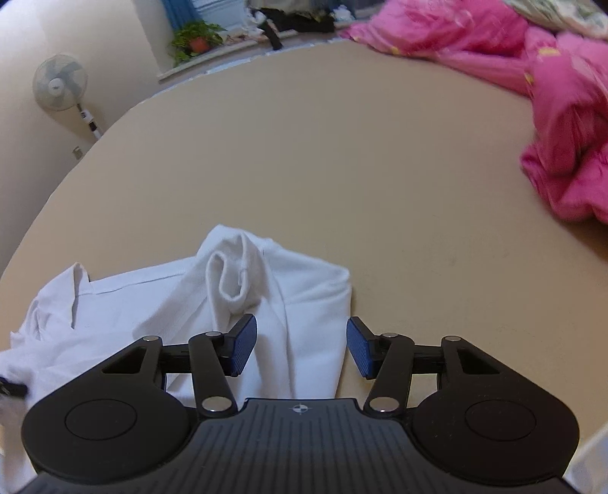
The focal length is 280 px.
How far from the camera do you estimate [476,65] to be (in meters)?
0.508

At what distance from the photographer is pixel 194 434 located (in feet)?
0.151

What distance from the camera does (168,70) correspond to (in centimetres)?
153.6

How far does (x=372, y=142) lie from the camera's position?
378 millimetres

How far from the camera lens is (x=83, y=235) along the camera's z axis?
0.397 meters

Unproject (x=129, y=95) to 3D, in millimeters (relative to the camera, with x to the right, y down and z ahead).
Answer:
(-1219, -1130, 1493)

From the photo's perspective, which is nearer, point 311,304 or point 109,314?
point 311,304

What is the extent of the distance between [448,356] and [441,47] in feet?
2.894

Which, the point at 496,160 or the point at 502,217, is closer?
the point at 502,217

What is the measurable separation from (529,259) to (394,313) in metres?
0.155

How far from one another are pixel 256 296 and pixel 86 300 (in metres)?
0.237

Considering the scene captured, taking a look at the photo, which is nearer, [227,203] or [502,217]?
[502,217]

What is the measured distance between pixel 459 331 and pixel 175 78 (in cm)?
207.2

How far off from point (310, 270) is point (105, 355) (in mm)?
208

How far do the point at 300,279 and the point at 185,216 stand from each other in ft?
0.734

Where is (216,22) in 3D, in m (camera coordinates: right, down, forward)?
(-0.705, -1.920, 1.679)

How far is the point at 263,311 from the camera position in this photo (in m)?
0.175

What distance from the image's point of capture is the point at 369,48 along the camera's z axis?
85.2 cm

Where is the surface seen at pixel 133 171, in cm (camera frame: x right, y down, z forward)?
(-35.4, -17.5, 50.5)

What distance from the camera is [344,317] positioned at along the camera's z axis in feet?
0.586

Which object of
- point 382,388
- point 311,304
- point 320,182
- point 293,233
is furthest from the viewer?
point 320,182

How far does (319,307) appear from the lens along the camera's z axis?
0.598ft

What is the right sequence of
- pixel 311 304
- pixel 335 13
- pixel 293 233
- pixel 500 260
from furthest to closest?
pixel 335 13 > pixel 293 233 > pixel 500 260 > pixel 311 304
